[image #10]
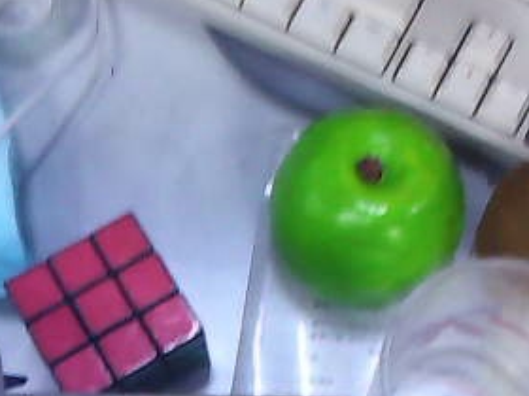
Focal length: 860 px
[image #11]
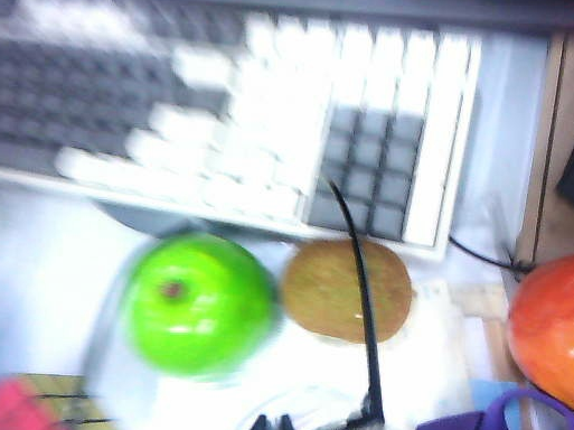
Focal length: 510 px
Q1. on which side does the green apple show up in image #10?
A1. Right

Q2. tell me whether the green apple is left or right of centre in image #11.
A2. Left

